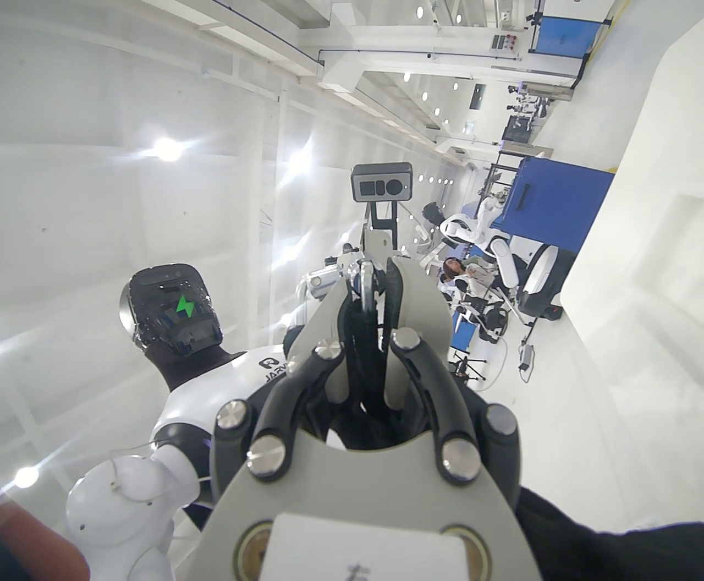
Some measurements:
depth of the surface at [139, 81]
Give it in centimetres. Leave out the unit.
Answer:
233.3
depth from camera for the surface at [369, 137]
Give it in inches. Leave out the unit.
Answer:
220.9
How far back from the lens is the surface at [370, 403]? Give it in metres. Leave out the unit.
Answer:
0.105
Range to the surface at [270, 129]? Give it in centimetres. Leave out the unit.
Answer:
370.3
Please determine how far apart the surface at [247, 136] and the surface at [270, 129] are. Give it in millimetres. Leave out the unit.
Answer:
416
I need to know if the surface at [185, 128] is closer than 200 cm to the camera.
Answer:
Nope
